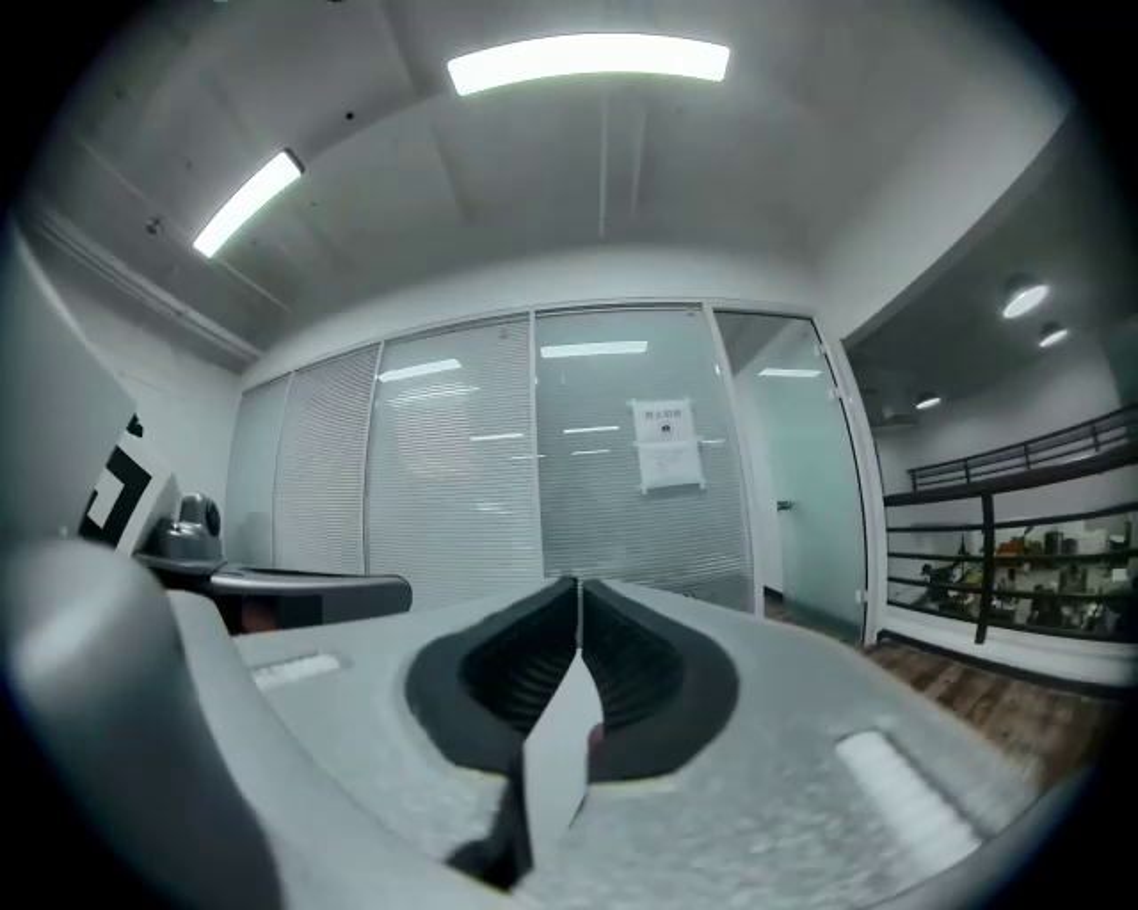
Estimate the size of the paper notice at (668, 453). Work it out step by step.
Actual size: about 46.5 cm
Endpoints: (662, 401), (672, 485)
Size in the image = sqrt((672 - 662)^2 + (485 - 401)^2) = 85 px
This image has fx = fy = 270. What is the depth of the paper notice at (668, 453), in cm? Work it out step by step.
Distance from the camera = focal length * actual size / size in the image = 270 * 46.5 / 85 = 147.7 cm
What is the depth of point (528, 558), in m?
1.324
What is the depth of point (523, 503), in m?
1.382
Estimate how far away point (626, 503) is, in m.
1.354
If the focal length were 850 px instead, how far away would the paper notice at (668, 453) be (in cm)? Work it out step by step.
Distance from the camera = focal length * actual size / size in the image = 850 * 46.5 / 85 = 465.0 cm
